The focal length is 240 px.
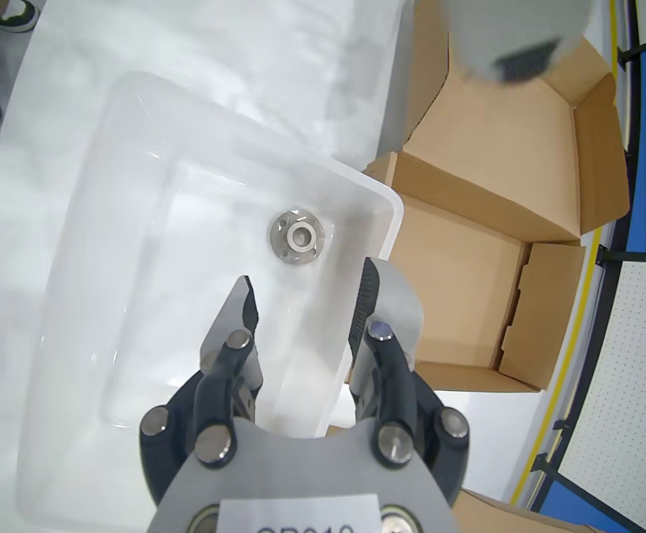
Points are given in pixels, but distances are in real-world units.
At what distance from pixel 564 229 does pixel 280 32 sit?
1.367 feet

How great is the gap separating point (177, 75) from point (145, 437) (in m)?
0.28

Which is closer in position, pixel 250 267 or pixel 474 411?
pixel 250 267

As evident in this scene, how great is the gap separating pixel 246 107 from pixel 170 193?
0.11m

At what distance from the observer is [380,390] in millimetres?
65

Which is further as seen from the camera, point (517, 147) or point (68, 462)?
point (517, 147)

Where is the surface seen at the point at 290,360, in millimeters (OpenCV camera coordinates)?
(-28, 108, 273)

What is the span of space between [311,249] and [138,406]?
0.23 metres

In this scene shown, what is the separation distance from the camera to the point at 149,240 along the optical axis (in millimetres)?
224

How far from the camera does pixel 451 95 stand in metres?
0.23

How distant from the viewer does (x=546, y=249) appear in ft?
1.07

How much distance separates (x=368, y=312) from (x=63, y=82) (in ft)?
1.04

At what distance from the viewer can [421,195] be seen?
28.8 cm

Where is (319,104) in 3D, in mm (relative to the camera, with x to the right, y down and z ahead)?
(5, -173, 252)

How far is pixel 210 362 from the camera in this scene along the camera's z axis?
0.259ft

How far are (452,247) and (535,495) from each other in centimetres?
244.9

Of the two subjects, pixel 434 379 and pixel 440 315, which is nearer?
pixel 434 379

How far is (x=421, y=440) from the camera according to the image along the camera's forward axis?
0.06 m

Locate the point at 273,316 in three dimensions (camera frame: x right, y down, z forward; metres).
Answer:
(-0.045, 0.056, 0.263)

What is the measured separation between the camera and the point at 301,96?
0.25m

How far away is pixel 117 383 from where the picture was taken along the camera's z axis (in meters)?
0.23

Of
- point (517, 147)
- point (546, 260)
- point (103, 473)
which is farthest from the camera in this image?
point (546, 260)

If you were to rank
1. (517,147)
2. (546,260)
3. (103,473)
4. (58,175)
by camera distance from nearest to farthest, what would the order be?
(58,175) → (103,473) → (517,147) → (546,260)
